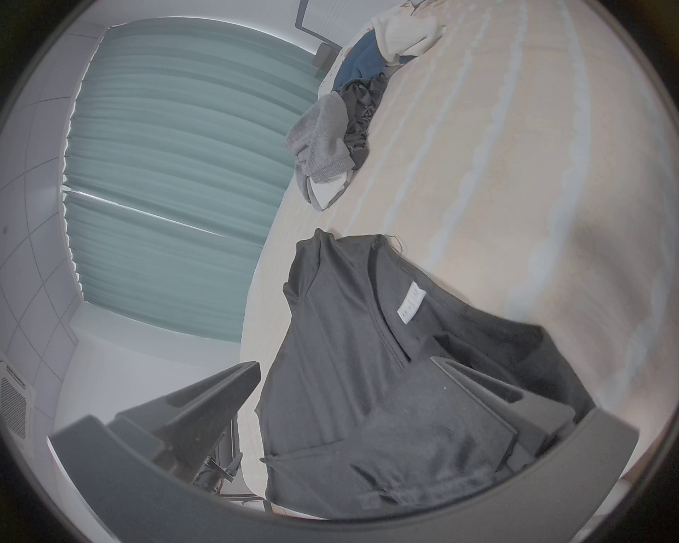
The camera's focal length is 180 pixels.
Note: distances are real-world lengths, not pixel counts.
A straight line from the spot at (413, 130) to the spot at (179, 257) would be 84.0 inches long.
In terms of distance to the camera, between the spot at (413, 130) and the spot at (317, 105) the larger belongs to the spot at (317, 105).
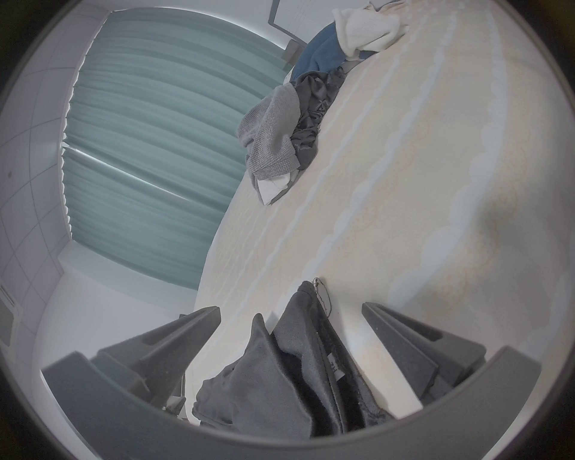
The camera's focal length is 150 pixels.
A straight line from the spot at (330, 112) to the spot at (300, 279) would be 11.8 inches long.
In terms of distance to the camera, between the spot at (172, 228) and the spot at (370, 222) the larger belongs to the spot at (172, 228).
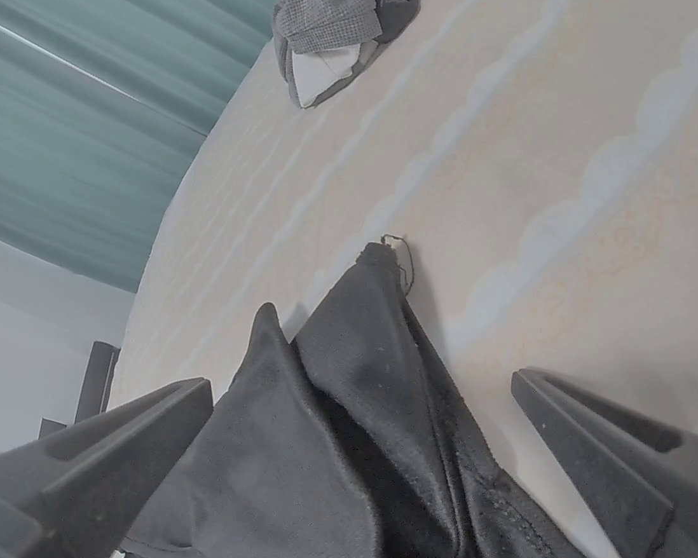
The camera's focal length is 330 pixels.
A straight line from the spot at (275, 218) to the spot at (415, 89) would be 6.5 inches long.
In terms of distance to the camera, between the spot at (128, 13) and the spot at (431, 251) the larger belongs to the spot at (128, 13).
